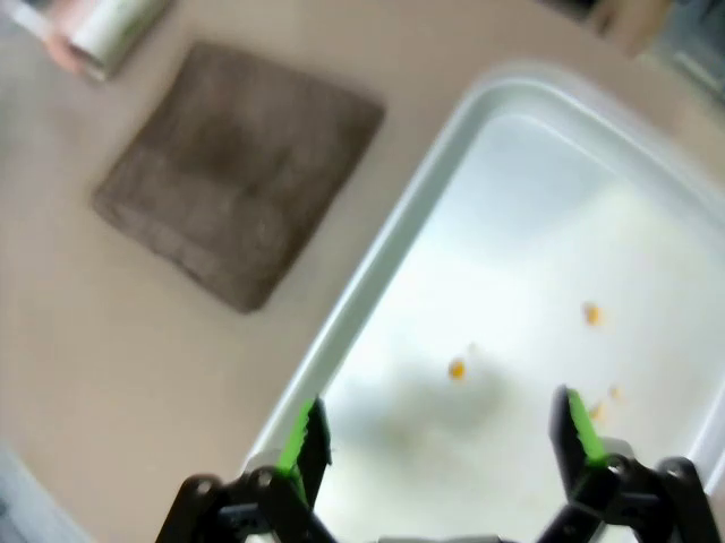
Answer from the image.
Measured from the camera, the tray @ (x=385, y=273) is 0.239m away.
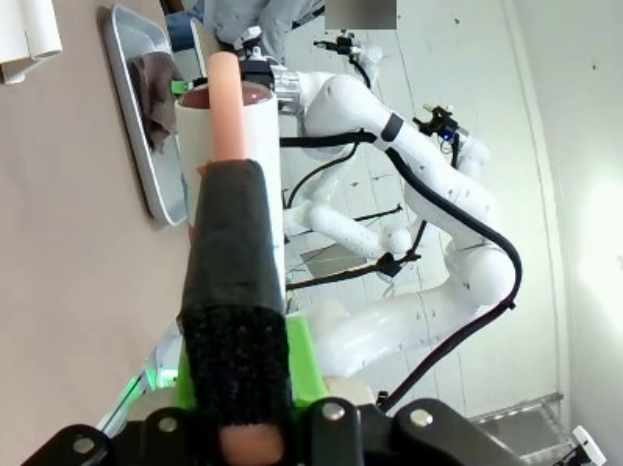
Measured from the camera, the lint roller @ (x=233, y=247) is 0.109m away.
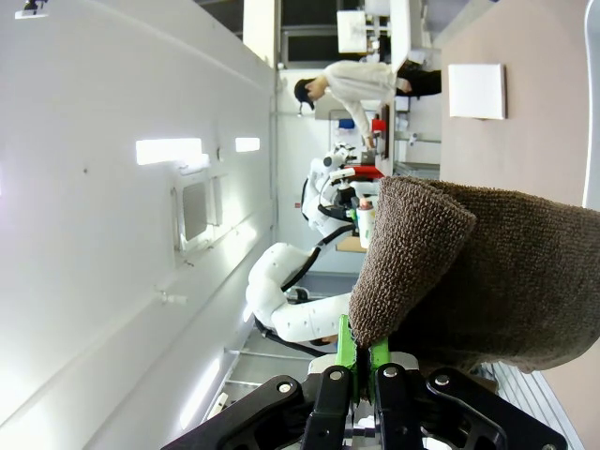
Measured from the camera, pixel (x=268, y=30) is 4.977m away.
